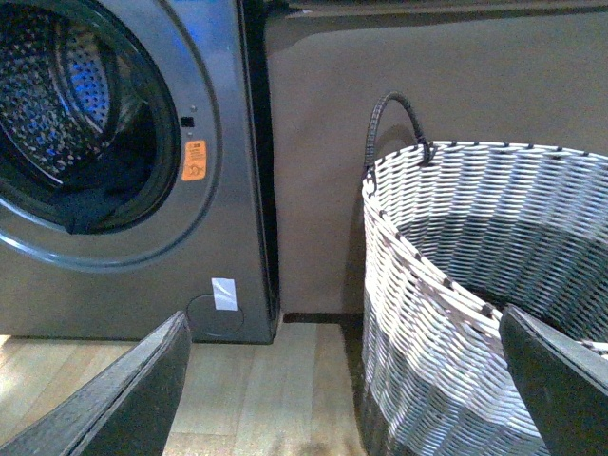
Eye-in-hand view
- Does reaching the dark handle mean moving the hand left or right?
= right
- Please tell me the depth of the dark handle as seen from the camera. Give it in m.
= 0.475
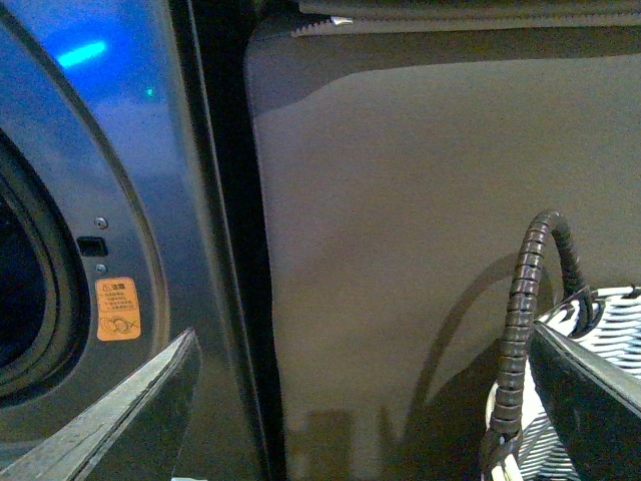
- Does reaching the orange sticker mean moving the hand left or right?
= left
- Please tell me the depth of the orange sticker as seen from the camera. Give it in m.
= 0.308
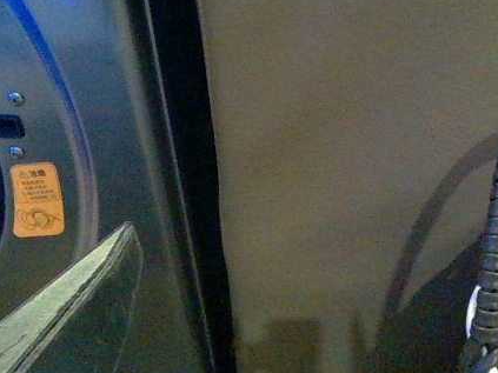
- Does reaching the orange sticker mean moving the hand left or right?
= left
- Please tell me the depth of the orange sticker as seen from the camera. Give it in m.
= 0.311
